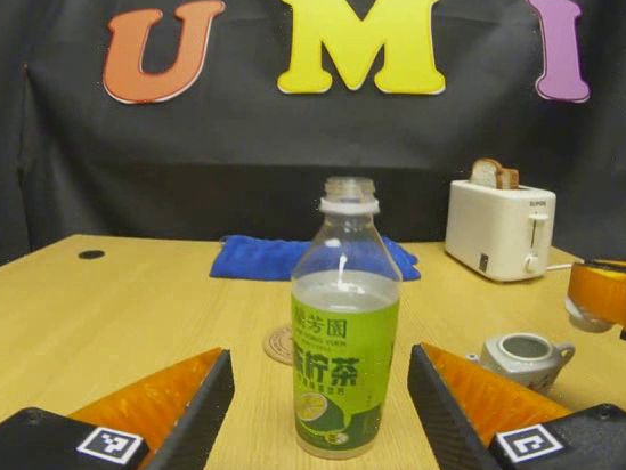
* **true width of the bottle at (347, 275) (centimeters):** 5
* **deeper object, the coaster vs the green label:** coaster
